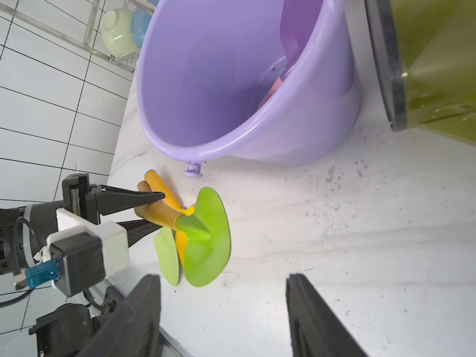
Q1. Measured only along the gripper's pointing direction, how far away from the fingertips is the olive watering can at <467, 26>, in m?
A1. Close to 0.118 m.

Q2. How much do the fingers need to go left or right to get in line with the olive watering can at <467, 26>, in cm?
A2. Approximately 16.1 cm right.

